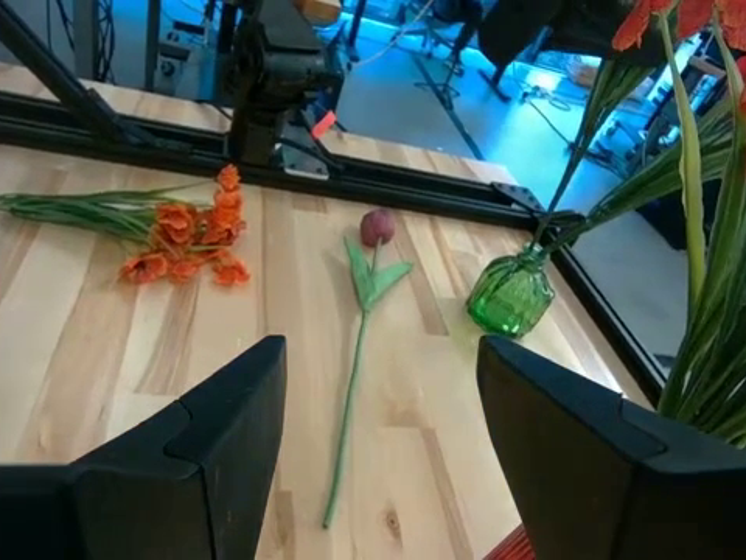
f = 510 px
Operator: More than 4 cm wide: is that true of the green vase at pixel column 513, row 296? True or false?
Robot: True
